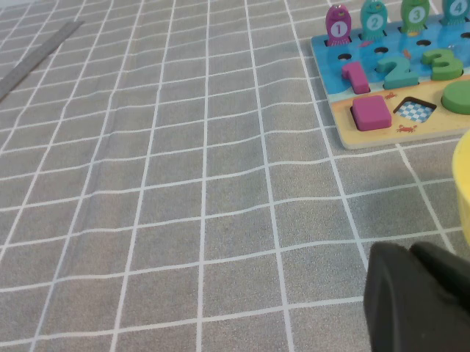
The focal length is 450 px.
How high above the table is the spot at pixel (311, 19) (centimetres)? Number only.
0.0
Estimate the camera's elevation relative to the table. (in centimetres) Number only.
21.4
